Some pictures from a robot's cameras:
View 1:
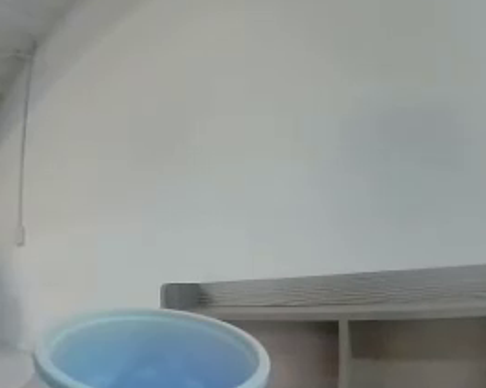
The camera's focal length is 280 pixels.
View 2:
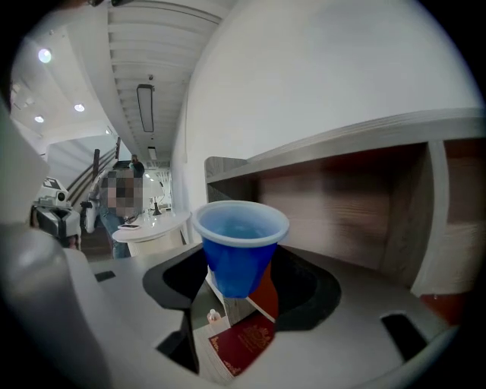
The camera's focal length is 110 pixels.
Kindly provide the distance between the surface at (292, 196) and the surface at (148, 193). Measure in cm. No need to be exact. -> It comes to 130 cm.
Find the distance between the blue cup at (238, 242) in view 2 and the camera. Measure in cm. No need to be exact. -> Depth: 6 cm.
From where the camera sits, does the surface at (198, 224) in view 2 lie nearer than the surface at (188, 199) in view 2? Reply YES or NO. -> YES
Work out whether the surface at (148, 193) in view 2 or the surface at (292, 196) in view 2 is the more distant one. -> The surface at (148, 193) in view 2 is farther.
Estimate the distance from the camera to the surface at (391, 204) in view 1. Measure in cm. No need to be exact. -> 50 cm from the camera.
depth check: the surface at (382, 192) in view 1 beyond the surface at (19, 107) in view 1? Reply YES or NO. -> NO
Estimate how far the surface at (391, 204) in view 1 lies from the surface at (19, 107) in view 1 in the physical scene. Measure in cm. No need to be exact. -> approx 195 cm
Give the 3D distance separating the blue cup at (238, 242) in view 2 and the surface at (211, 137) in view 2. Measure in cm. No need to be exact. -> Around 62 cm.
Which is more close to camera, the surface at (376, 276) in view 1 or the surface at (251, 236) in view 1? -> The surface at (376, 276) in view 1 is closest.
